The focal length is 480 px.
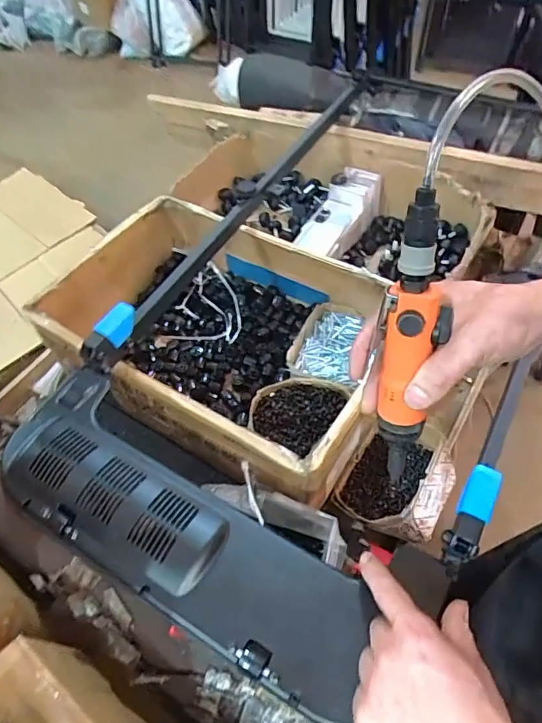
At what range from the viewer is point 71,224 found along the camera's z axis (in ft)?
7.00

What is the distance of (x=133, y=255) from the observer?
0.92 m

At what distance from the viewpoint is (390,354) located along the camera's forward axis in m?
0.38

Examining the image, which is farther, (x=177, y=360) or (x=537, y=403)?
(x=537, y=403)

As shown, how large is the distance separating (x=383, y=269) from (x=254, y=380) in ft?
1.18

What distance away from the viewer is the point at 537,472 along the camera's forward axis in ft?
4.92

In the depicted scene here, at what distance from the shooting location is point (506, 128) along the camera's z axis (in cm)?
92.8

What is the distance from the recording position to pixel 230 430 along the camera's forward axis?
601 millimetres

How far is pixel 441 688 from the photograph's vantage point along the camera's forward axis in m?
0.31

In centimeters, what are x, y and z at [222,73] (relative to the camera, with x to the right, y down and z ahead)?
(-12.7, -74.9, 126.6)

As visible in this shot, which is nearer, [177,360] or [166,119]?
[177,360]

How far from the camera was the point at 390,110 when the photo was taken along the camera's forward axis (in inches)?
41.17

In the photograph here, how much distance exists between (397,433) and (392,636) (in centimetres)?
15.2

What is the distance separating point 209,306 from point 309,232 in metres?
0.26

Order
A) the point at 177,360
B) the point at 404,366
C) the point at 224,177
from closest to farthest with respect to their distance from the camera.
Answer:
the point at 404,366 < the point at 177,360 < the point at 224,177

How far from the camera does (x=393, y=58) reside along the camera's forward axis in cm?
146.3

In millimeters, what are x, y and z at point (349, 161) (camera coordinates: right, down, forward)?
(170, -433, 1051)

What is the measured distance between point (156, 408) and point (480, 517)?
1.451ft

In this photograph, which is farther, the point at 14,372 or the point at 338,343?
the point at 14,372

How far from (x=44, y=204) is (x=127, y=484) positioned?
2.05 m

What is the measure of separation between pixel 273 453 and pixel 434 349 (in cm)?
27.1

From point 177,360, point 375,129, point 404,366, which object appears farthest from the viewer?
point 375,129

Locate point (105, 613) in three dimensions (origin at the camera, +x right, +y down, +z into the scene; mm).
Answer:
(-165, 251, 478)
